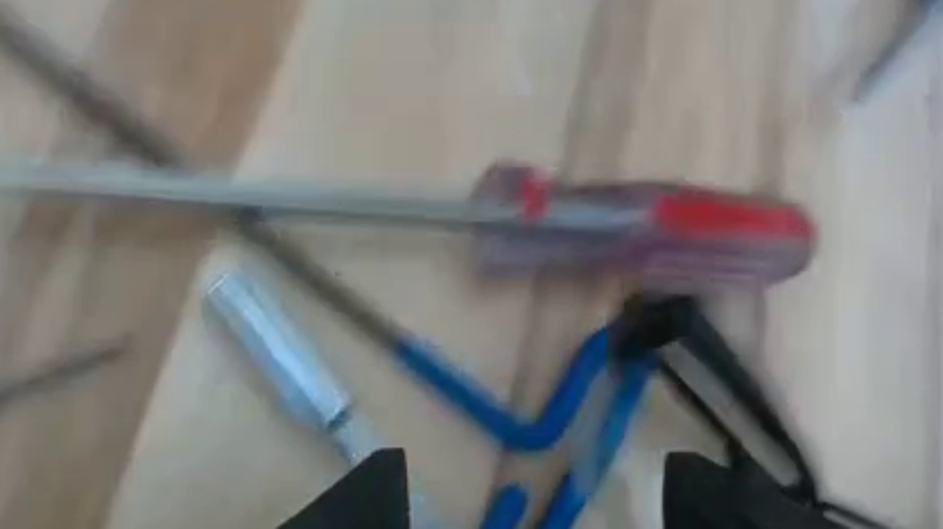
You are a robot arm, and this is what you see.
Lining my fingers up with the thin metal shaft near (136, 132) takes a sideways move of 72 millimetres left.
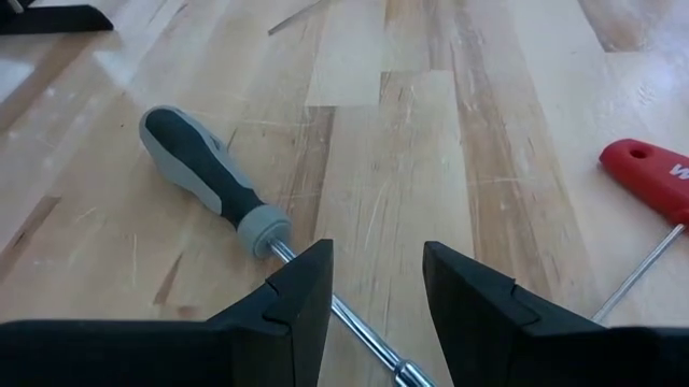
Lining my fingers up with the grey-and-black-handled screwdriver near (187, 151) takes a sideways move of 84 millimetres left.
